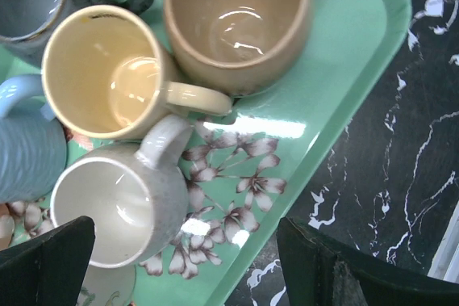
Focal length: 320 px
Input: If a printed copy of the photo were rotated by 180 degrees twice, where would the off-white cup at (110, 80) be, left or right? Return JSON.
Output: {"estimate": "left"}
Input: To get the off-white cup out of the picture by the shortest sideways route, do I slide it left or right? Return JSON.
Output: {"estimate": "left"}
